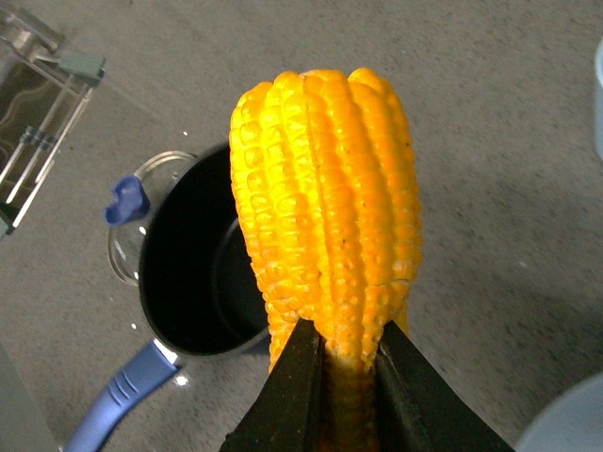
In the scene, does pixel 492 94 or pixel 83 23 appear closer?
pixel 492 94

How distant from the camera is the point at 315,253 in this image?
0.085 metres

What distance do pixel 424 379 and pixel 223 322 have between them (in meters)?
0.291

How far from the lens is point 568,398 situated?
19.6cm

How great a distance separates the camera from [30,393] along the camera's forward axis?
1.563 feet

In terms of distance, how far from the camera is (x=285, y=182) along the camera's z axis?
0.088m

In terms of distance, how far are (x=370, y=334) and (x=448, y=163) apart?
249 mm

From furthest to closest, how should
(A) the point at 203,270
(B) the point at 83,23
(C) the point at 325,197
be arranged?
(B) the point at 83,23 > (A) the point at 203,270 > (C) the point at 325,197

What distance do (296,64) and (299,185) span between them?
0.381m

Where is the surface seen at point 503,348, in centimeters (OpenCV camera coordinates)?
(12.8, 7.5, 23.7)

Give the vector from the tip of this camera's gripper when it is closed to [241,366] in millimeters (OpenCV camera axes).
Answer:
(-61, 98, 231)

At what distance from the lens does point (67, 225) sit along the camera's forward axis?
1.877ft

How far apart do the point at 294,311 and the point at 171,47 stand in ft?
2.039

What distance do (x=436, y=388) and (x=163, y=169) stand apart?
47.8 centimetres

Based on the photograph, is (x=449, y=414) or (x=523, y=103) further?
(x=523, y=103)

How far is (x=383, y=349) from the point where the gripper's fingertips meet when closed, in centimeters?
2.3

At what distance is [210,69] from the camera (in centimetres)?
51.1

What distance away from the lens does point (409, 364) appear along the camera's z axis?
2.93 inches

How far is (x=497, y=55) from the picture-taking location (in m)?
0.305

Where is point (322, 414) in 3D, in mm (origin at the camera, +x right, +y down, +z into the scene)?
(5, 41, 83)

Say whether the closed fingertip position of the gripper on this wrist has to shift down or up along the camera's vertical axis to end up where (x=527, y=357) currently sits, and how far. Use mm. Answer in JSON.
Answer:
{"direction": "down", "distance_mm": 55}

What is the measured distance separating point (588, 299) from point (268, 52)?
0.410 metres

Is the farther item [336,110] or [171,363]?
[171,363]

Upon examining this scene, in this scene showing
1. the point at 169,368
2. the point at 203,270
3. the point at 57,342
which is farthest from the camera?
the point at 57,342

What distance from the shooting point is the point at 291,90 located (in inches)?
3.60

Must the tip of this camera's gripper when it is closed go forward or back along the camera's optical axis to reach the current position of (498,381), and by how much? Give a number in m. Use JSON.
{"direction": "forward", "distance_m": 0.131}

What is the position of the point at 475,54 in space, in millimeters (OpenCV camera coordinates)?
(147, -150, 315)
